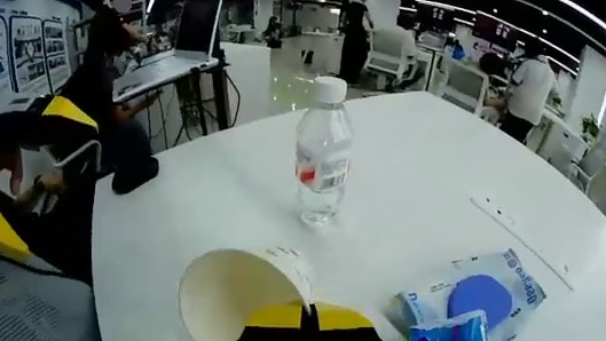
1. Which one, the bottle @ [323, 128] or the laptop, is not the leftmost of the two?
the bottle
2. Looking at a see-through print of this image from behind, is the bottle @ [323, 128] to the right or left of the paper cup?
left
3. If the laptop swapped spots with whatever lies at the centre of the frame, would the centre item head left or right?
left
